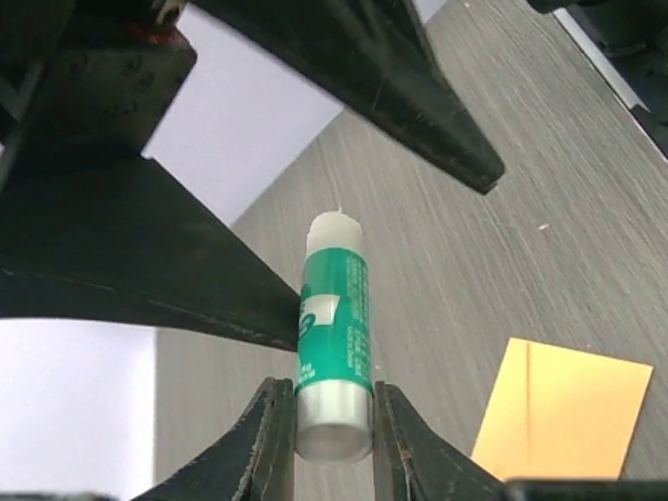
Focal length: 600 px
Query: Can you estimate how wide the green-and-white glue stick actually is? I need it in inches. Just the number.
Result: 0.7
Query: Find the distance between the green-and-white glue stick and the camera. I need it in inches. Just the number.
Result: 5.9
